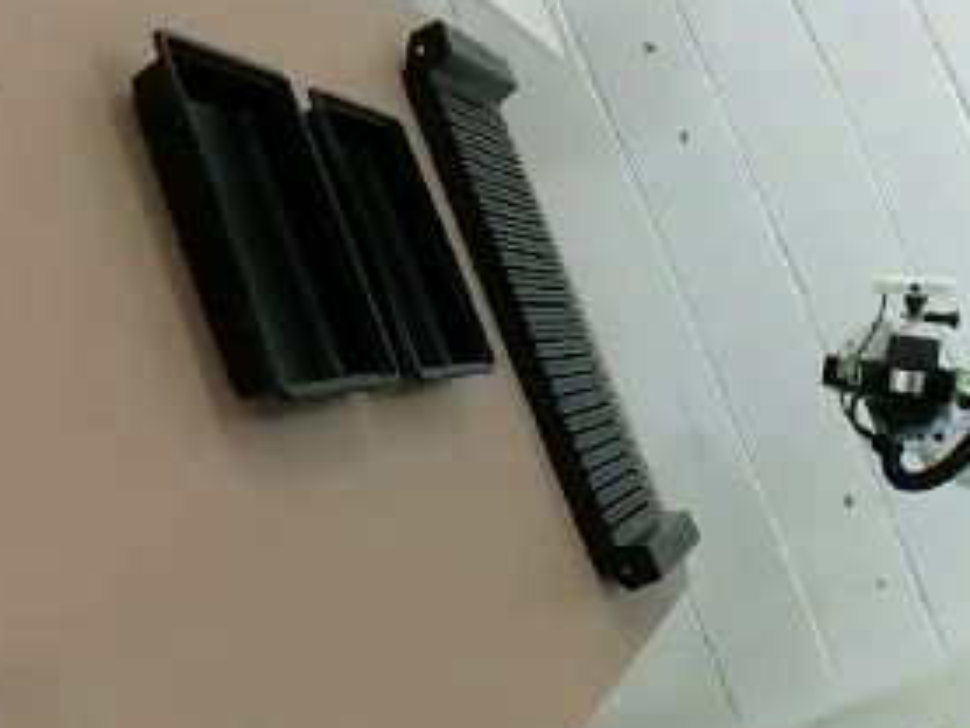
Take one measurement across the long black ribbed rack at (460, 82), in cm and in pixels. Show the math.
Physical span ~ 47.7 cm
Edges: (431, 25), (657, 579)
Span in the image = sqrt((657 - 431)**2 + (579 - 25)**2) = 598 px
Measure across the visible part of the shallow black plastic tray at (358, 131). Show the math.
Physical span ~ 19.0 cm
Edges: (346, 98), (453, 376)
Span in the image = sqrt((453 - 346)**2 + (376 - 98)**2) = 298 px
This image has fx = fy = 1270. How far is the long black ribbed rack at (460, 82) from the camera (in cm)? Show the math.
Depth = focal length * physical span / span in the image = 1270 * 47.7 / 598 = 101.3 cm
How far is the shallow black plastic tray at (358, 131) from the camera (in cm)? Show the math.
Depth = focal length * physical span / span in the image = 1270 * 19.0 / 298 = 81.0 cm
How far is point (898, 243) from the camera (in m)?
2.10
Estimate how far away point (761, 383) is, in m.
2.15
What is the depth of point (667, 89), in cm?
217.7
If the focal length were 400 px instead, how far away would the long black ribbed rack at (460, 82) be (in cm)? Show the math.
Depth = focal length * physical span / span in the image = 400 * 47.7 / 598 = 31.9 cm
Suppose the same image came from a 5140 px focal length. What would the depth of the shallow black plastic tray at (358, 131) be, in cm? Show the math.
Depth = focal length * physical span / span in the image = 5140 * 19.0 / 298 = 327.7 cm
